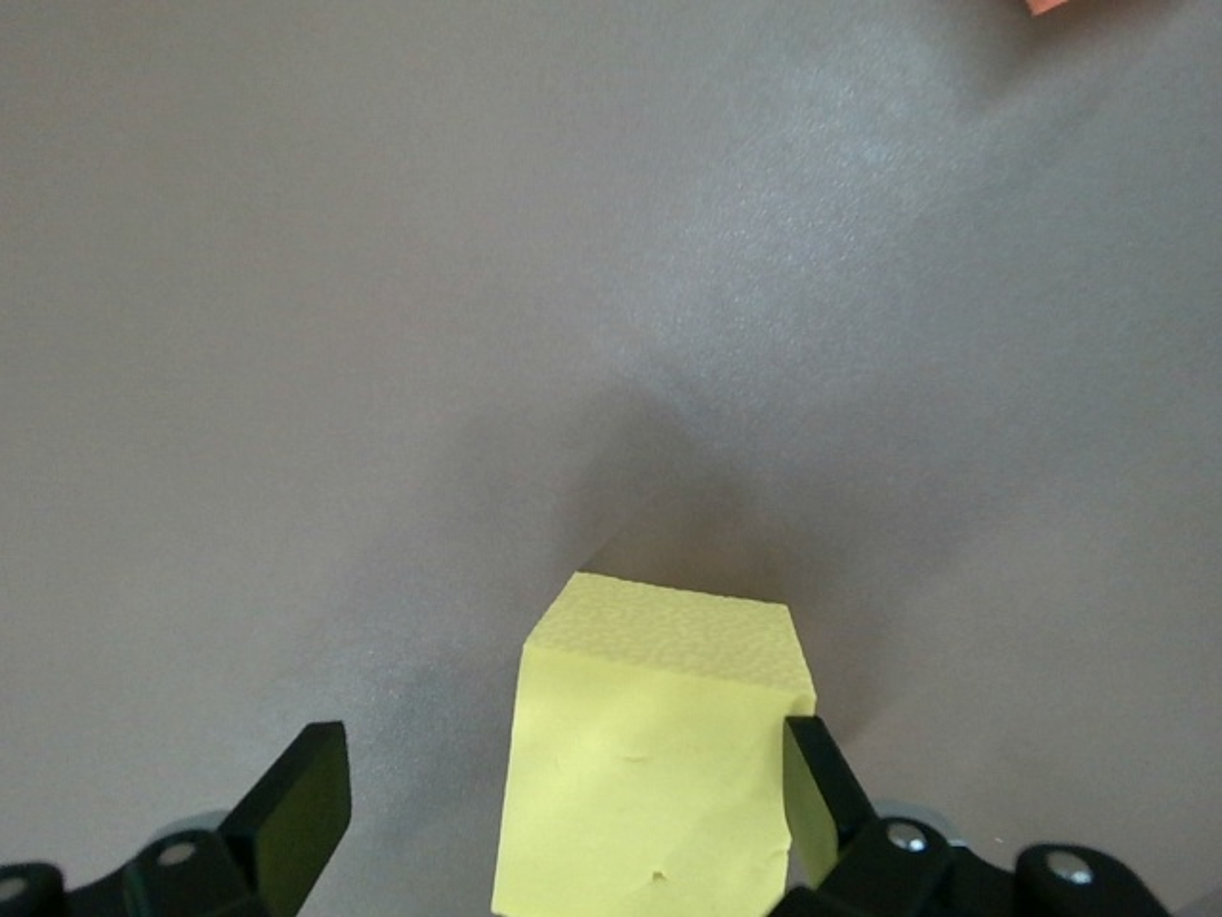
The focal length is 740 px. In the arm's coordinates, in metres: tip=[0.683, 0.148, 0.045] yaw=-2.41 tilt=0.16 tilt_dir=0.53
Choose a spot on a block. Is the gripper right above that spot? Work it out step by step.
Block: pixel (659, 692)
Going straight down, the gripper lands at: (567, 730)
Error right in the image: about 0.021 m
Error up in the image: about 0.013 m
Image right, in the arm's axes = (cos(yaw), sin(yaw)) = (cos(-2.41), sin(-2.41)) = (-0.744, -0.668)
Image up, in the arm's axes = (-sin(yaw), cos(yaw)) = (0.668, -0.744)
Move = error right * image right + error up * image up = 0.021 * (-0.744, -0.668) + 0.013 * (0.668, -0.744) = (-0.007, -0.024) m
Goal = tip + move = (0.683, 0.148) + (-0.007, -0.024) = (0.676, 0.124) m
Distance to move = sqrt((-0.007)^2 + (-0.024)^2) = 0.025 m
Lined up (within 0.02 m)? 0.025 >= 0.02, so no
